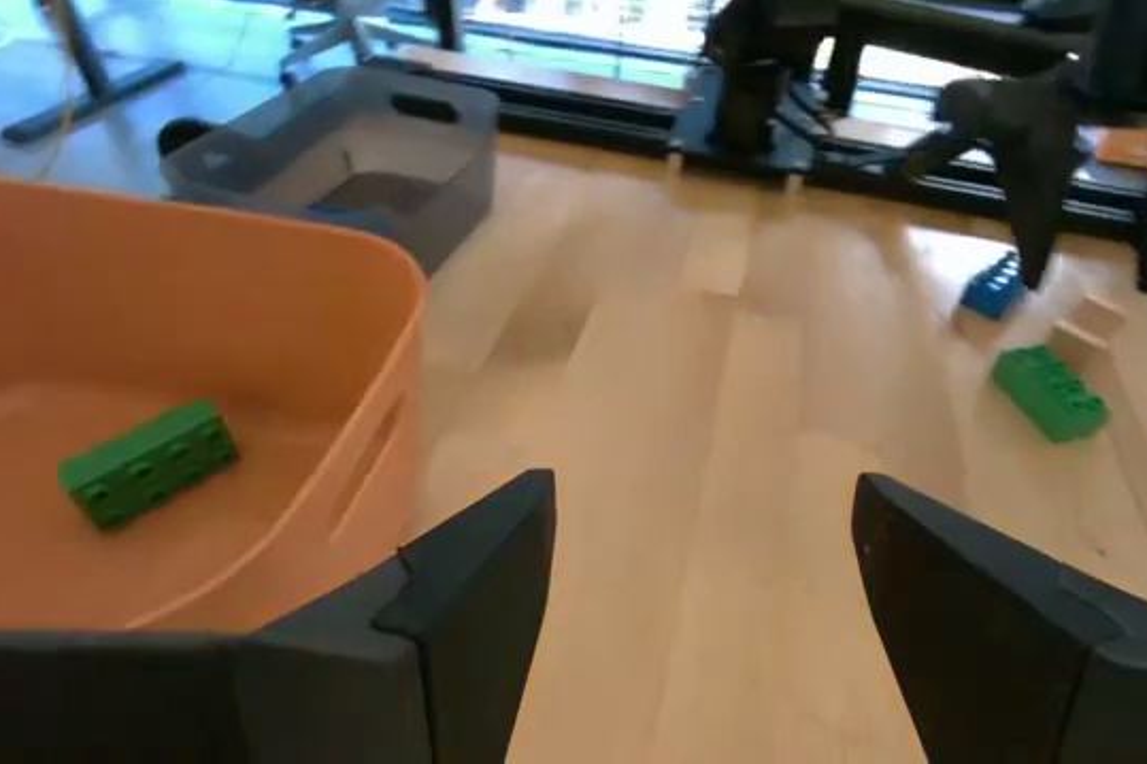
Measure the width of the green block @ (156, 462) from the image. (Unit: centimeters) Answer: Probably around 3.5 centimeters.
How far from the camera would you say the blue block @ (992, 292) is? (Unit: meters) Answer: About 0.496 meters from the camera.
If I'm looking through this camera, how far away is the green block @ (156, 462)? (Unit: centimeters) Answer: The camera is 31.0 centimeters from the green block @ (156, 462).
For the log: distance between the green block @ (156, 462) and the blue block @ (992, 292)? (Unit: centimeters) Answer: 52.0 centimeters or so.
